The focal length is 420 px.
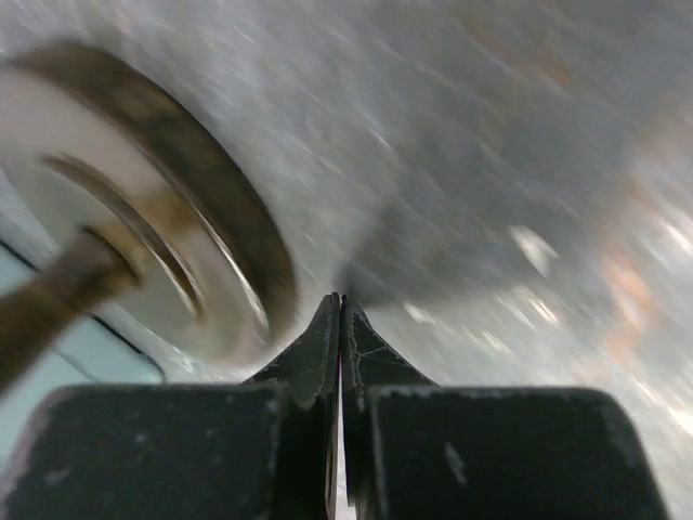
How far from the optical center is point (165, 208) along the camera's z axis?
13.2 centimetres

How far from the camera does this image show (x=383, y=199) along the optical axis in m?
0.112

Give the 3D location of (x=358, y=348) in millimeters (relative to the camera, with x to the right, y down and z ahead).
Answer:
(3, 20, 97)

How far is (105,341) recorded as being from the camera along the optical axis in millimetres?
372

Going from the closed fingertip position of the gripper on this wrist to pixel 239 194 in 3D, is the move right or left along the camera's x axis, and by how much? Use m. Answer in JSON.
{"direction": "left", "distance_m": 0.032}

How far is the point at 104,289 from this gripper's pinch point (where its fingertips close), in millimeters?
98

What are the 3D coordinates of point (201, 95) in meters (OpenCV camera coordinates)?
(-0.042, -0.048, 0.123)

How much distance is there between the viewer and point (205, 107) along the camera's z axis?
12.5 centimetres

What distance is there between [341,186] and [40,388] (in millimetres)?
346

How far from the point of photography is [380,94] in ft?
0.304

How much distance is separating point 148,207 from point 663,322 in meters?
0.143

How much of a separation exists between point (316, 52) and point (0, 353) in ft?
0.479

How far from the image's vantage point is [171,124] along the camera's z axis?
0.413 ft

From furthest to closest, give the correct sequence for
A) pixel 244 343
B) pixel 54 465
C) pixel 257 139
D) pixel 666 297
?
pixel 244 343 > pixel 257 139 > pixel 666 297 > pixel 54 465

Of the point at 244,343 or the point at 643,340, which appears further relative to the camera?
the point at 244,343

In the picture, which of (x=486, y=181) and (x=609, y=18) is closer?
(x=609, y=18)

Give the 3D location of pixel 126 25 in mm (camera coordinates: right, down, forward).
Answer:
(-64, -68, 121)

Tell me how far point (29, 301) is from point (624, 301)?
0.615 ft

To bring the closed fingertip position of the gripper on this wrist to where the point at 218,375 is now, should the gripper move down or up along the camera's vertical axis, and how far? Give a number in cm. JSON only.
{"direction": "down", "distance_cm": 6.5}

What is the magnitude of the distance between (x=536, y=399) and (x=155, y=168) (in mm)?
121

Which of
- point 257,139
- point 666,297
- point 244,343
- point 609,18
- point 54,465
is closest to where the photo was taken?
point 54,465

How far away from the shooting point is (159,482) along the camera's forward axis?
0.030 metres

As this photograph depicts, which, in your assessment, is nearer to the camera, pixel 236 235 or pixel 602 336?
pixel 602 336

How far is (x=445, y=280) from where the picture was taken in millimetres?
119

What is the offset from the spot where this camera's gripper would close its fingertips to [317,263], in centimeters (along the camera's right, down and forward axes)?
(-0.8, -1.6, -0.3)

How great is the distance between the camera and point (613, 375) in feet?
0.357
